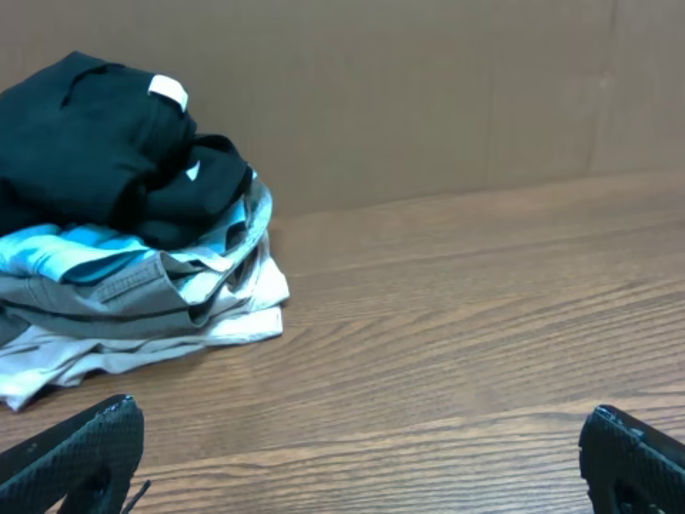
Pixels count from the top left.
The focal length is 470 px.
How far away along the pointing direction is the black fabric seen at [73, 154] from the gripper fingertips? About 10.0 inches.
If I wanted my jaws lined up with the black fabric seen at [73, 154], how far would I slide sideways? 8.1 inches to the left.
